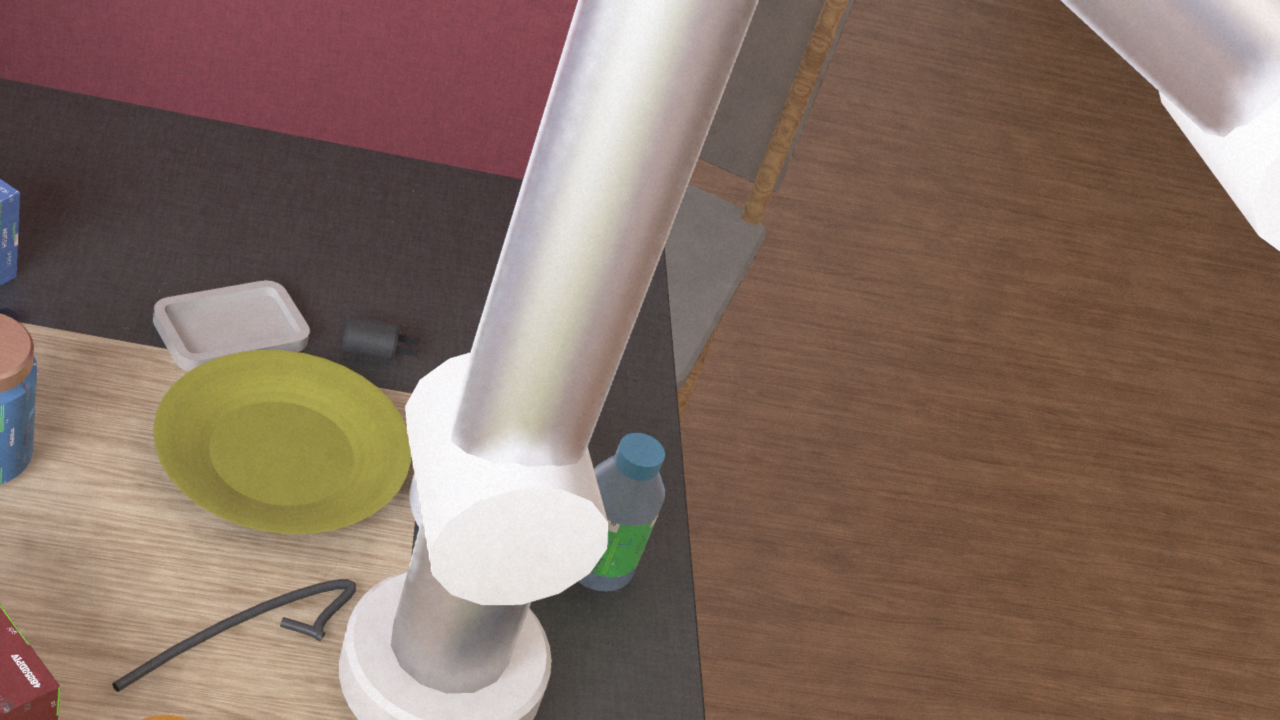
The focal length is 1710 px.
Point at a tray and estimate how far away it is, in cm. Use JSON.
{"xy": [229, 322], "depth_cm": 123.0}
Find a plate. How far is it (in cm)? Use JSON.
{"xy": [282, 441], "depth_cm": 115.8}
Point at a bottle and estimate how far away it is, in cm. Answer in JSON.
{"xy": [627, 508], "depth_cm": 109.2}
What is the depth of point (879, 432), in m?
2.83
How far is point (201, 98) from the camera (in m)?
1.39
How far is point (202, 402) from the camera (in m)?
1.16
